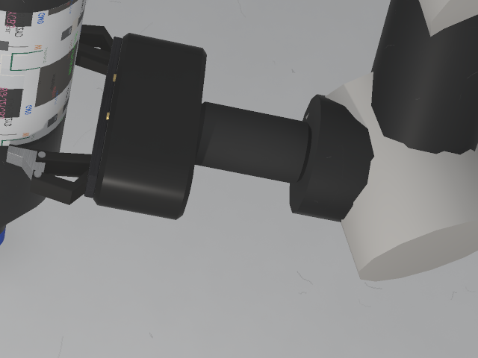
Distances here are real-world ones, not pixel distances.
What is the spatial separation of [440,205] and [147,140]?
18.6 centimetres

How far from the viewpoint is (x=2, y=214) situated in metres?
0.818

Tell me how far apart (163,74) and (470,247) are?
23.7 centimetres

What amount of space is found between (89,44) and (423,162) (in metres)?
0.242

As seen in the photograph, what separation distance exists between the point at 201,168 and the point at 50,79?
247 millimetres

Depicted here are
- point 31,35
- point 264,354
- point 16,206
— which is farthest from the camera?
point 264,354

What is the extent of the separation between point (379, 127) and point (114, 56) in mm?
182

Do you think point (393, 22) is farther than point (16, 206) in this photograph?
No

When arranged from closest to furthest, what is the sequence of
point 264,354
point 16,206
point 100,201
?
point 100,201 → point 16,206 → point 264,354

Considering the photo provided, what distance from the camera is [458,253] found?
0.834 metres

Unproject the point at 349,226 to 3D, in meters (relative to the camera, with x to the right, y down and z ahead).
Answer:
(0.072, 0.031, 0.798)

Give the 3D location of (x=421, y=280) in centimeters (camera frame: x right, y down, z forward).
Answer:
(14.0, 7.8, 94.0)

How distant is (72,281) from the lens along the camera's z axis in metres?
0.918

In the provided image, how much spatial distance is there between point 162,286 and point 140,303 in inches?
0.84

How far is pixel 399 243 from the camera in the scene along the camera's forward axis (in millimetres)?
762

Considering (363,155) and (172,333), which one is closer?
(363,155)

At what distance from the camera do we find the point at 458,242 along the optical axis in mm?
802

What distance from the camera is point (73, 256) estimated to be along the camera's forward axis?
92.5 centimetres

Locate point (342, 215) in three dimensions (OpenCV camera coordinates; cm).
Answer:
(6.7, 2.4, 80.1)

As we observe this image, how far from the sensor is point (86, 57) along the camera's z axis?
0.821 m

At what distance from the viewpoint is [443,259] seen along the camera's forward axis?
83.5 cm

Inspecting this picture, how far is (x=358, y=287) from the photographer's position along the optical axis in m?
0.934

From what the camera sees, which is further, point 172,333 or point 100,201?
point 172,333
